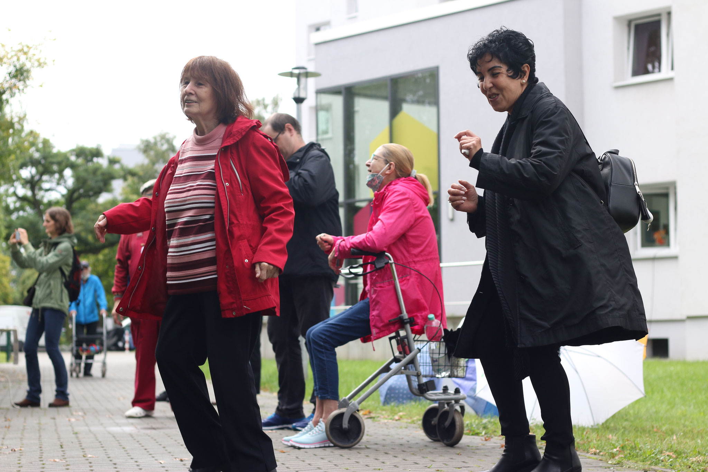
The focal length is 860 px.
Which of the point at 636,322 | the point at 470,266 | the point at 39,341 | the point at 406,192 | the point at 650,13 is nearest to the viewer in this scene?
the point at 636,322

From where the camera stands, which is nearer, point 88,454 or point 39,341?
point 88,454

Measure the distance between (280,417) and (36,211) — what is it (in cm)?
4201

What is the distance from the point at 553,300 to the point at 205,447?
179 cm

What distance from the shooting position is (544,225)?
12.5 feet

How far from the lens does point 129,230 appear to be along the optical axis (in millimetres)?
4422

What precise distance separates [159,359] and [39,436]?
3.47 m

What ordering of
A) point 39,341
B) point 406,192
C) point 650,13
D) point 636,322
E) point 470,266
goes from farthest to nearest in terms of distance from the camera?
1. point 650,13
2. point 470,266
3. point 39,341
4. point 406,192
5. point 636,322

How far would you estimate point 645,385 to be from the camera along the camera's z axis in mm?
9625

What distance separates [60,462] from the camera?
5531 millimetres

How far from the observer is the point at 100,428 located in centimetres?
748

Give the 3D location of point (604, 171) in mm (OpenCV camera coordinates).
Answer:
(1168, -303, 4004)

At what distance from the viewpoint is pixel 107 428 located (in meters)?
7.50

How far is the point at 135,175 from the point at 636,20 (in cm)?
3690

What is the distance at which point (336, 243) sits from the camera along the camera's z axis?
559 cm

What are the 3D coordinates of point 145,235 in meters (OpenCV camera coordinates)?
(-2.18, -0.01, 8.93)

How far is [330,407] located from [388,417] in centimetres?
194

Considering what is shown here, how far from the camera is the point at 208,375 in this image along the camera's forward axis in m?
13.9

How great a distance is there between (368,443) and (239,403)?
2.46m

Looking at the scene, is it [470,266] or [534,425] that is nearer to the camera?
[534,425]

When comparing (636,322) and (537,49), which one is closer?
(636,322)

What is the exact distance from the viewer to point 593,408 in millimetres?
6371

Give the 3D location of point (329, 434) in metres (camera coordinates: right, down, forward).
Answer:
(-0.16, 1.34, 5.80)
